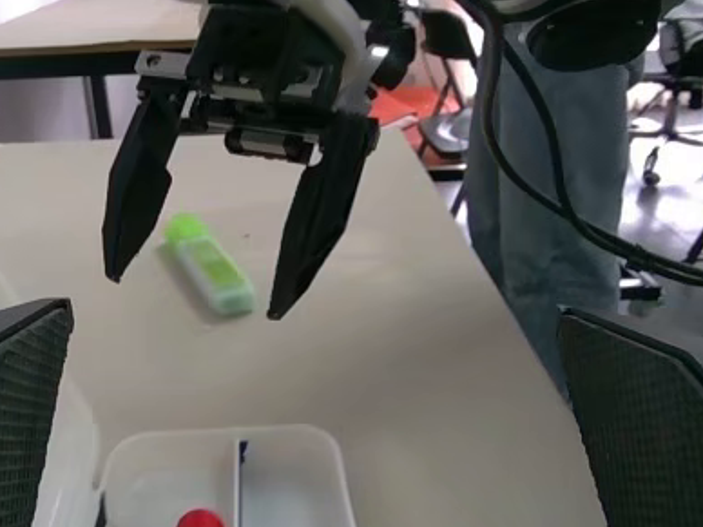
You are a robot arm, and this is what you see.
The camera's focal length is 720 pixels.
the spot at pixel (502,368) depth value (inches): 13
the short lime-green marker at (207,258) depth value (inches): 17
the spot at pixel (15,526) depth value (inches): 3
